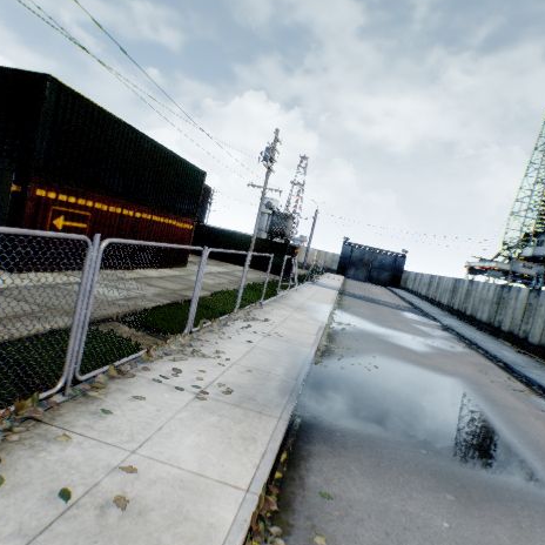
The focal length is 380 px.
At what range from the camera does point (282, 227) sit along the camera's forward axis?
1723 inches

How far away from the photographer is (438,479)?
17.6 feet

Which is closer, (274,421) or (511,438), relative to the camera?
(274,421)

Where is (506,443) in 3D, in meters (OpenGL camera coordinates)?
(4.65, -3.40, -7.25)

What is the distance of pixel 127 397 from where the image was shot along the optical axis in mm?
5479

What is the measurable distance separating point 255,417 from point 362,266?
62.2m

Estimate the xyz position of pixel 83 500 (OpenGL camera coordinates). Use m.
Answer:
(-1.67, -2.04, -3.42)

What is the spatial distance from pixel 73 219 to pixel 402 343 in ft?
44.3

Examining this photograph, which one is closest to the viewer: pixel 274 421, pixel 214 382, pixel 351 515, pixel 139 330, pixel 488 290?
pixel 351 515

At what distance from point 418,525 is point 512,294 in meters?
22.8

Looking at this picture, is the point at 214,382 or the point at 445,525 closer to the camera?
the point at 445,525

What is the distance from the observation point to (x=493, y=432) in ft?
25.1

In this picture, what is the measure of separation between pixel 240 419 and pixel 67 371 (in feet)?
7.92

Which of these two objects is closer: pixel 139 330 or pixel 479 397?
pixel 139 330

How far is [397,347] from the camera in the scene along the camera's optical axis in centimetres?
1447

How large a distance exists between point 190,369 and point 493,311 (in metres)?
24.5

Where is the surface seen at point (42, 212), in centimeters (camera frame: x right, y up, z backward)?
(-728, 190, -1230)

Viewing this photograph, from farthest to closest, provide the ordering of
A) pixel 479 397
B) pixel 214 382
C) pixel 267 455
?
pixel 479 397 > pixel 214 382 > pixel 267 455

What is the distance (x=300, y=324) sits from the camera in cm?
1358

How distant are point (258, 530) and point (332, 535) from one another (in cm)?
80

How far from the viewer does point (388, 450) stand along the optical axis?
19.5 ft

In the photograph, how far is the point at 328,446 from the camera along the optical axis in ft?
18.6

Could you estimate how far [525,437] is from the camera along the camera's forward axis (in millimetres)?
7778
